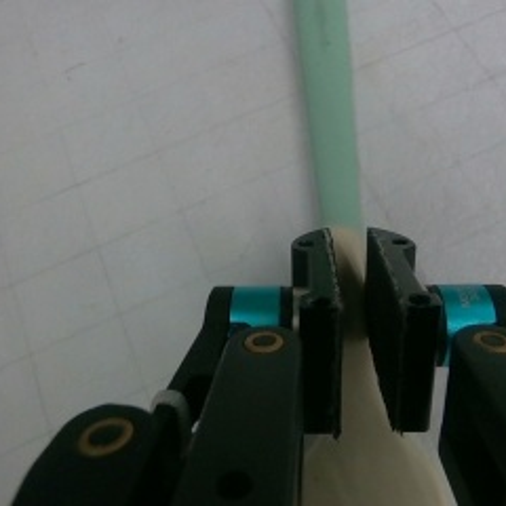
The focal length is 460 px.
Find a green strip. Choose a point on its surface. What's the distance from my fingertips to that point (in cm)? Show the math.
Where the fingertips would meet: pixel (337, 279), depth ≈ 11.2 cm
Green strip: pixel (329, 135), depth ≈ 12.7 cm
Ahead = object depth − fingertip depth = 12.7 − 11.2 = 1.5 cm
Right of the fingertips ≈ -0.1 cm
Down from the fingertips ≈ -3.9 cm
Total distance = √(ahead² + right² + down²) = √(1.5² + (-0.1)² + (-3.9)²) = 4.2 cm
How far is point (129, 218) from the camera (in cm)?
12.2
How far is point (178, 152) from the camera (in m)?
0.128
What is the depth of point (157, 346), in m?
0.110
